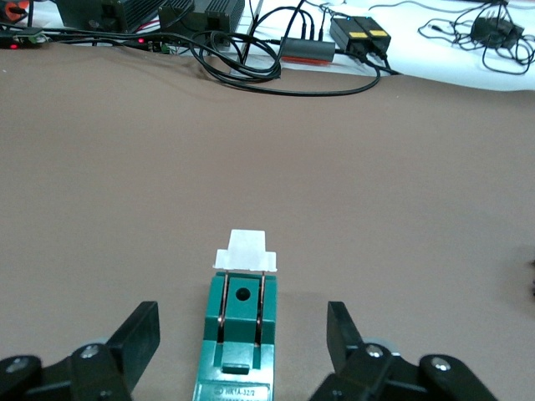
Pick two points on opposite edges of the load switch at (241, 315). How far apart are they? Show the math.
True span ≈ 4.0 cm
Endpoints: (205, 314), (275, 317)
Span in pixels = √((275 - 205)² + (317 - 314)²) = 70 px
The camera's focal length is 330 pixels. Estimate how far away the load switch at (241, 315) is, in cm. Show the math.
Depth = focal length × true span / span in pixels = 330 × 4.0 / 70 = 18.9 cm
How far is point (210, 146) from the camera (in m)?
0.367
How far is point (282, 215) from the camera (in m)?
0.303
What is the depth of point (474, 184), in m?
0.354
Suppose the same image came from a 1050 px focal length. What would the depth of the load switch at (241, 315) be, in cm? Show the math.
Depth = focal length × true span / span in pixels = 1050 × 4.0 / 70 = 60.0 cm
